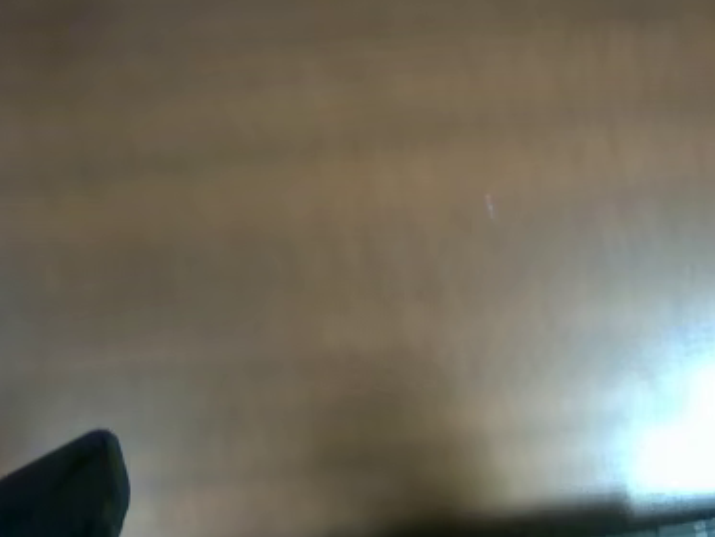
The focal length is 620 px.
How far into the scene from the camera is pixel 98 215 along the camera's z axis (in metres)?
0.411

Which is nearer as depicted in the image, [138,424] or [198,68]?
[198,68]

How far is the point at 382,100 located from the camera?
383 mm

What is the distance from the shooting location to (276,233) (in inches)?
15.74

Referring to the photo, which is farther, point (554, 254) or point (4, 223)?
point (4, 223)

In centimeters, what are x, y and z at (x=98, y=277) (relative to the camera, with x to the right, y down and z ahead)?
(-16.2, 0.5, 41.6)

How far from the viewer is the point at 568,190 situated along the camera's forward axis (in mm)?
377

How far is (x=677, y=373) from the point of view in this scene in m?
0.383

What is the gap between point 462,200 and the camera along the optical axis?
38.5 cm

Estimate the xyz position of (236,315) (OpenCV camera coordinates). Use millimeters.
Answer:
(-75, 29, 409)

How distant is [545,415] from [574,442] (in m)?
0.026

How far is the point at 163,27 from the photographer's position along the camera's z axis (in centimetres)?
39.2

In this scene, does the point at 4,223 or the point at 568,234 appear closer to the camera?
the point at 568,234

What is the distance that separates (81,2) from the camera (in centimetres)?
39.6

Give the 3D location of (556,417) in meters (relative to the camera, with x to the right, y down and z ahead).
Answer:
(0.130, 0.096, 0.395)

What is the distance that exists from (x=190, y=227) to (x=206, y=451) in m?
0.145

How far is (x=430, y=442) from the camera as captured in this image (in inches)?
15.97

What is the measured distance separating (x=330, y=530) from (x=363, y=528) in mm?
21

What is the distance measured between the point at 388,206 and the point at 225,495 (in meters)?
0.217

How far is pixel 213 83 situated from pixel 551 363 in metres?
0.276

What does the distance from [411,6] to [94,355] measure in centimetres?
29.8
